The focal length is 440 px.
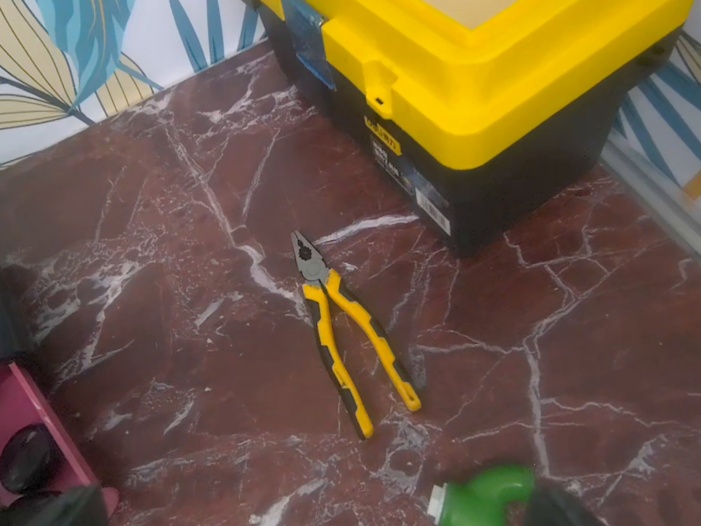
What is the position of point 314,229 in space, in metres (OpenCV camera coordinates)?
(-0.037, -0.030, 0.419)

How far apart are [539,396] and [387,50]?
23.4cm

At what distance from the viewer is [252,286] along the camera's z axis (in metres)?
0.403

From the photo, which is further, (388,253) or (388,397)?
(388,253)

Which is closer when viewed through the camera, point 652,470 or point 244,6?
point 652,470

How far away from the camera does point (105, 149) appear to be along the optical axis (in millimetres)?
545

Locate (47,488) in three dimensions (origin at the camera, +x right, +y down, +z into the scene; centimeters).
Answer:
(-23.9, 16.4, 33.1)

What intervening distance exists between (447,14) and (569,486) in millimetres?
270

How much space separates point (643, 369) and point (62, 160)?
2.132ft

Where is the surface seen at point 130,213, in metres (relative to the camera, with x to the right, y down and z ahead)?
(-0.249, -0.052, 0.480)

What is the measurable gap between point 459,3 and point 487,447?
0.838 ft

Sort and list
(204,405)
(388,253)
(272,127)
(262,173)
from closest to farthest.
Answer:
1. (204,405)
2. (388,253)
3. (262,173)
4. (272,127)

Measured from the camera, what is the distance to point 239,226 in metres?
0.440

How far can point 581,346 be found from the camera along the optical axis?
1.072ft

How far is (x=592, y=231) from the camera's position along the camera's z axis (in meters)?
0.365

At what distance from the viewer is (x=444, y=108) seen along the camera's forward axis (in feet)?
0.796

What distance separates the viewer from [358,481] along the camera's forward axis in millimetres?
310

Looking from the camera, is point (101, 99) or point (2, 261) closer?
point (2, 261)

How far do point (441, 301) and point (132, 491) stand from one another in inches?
10.92

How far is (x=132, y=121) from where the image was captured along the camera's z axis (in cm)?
56.1

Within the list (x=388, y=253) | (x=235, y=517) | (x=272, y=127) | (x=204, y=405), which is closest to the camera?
(x=235, y=517)

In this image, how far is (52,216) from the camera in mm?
505

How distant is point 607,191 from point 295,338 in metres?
0.277
